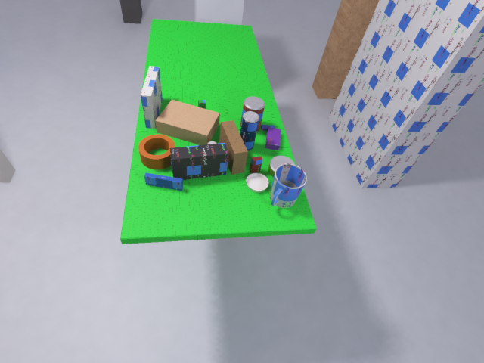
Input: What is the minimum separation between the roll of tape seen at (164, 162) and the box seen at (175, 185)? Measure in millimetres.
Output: 48
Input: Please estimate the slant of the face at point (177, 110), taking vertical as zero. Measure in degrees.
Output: 90
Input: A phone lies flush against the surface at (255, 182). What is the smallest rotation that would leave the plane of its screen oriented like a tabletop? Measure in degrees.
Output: 0
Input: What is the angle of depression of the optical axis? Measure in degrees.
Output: 50
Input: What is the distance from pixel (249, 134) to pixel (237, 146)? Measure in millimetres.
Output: 88
